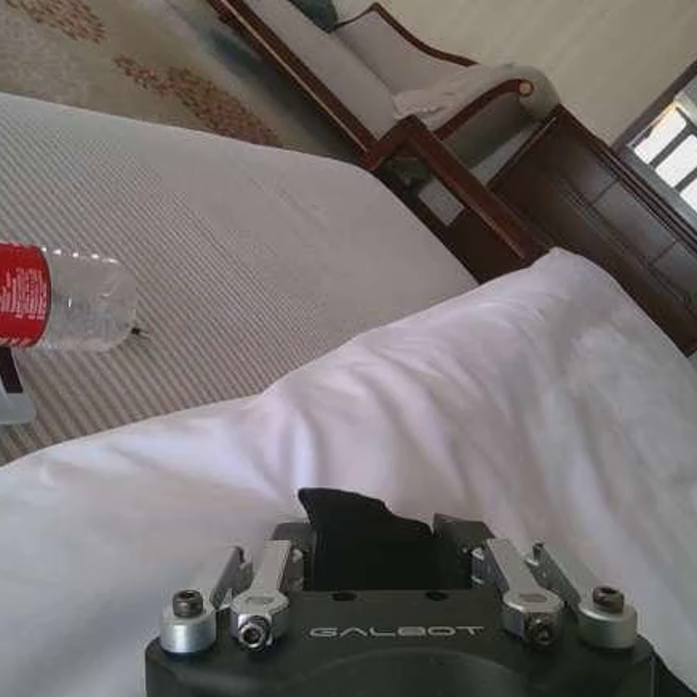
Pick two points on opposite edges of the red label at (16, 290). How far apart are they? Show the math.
True size: about 5.8 cm
Edges: (15, 346), (17, 245)
Size in the image = sqrt((17 - 15)^2 + (346 - 245)^2) = 101 px
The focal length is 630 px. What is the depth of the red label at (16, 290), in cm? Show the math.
Distance = focal length * true size / size in the image = 630 * 5.8 / 101 = 36.2 cm
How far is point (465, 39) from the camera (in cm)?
316.9
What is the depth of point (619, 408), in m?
0.648
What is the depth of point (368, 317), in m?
0.828
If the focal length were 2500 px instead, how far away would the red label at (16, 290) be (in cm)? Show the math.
Distance = focal length * true size / size in the image = 2500 * 5.8 / 101 = 143.6 cm
